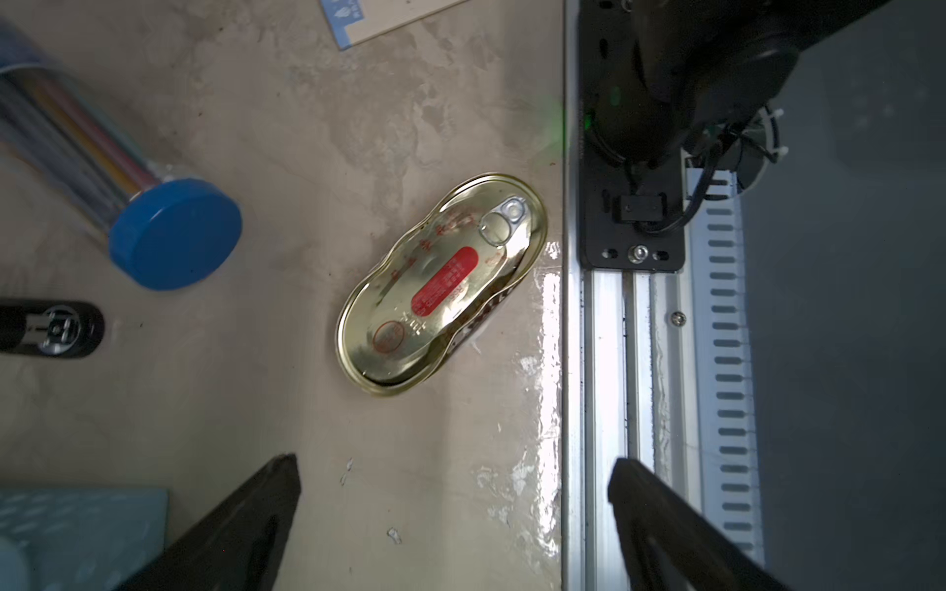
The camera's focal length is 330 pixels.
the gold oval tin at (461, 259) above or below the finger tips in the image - above
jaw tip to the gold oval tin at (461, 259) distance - 11.8 centimetres
